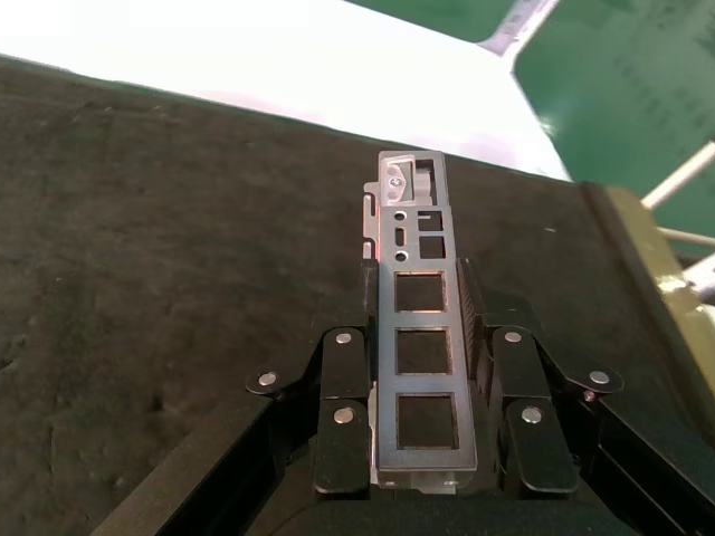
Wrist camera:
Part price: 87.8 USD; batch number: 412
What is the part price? The part price is 87.8 USD.
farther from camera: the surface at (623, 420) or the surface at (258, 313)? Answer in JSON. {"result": "surface at (258, 313)"}
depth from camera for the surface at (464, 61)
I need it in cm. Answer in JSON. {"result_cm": 64.2}
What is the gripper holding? A slim silver bracket with cutouts
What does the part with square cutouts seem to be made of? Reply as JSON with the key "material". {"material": "metal"}
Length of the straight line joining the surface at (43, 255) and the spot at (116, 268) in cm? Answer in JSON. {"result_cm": 2.3}
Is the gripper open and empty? No, there is an object between its jaws.
